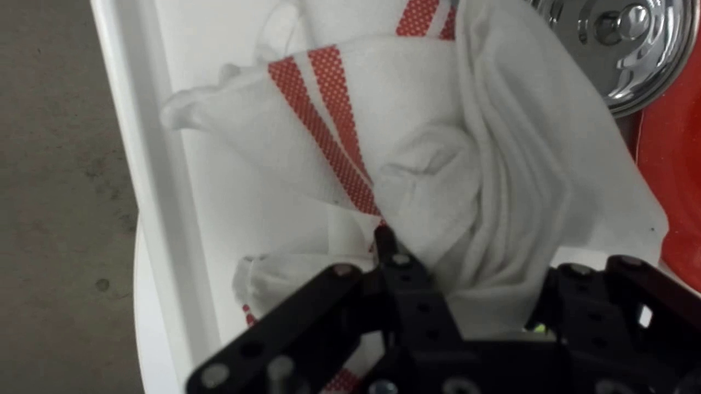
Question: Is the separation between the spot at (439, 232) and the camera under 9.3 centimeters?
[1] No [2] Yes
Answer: [1]

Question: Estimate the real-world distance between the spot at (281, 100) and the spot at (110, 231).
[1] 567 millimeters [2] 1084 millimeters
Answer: [2]

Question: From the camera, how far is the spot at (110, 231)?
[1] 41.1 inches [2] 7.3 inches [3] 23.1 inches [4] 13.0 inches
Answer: [1]

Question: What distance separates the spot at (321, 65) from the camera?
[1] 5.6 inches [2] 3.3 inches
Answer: [1]

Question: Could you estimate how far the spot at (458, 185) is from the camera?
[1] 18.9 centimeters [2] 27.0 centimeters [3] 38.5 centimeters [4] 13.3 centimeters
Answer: [4]

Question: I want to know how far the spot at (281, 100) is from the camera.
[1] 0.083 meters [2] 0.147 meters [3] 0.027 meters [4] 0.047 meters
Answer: [2]

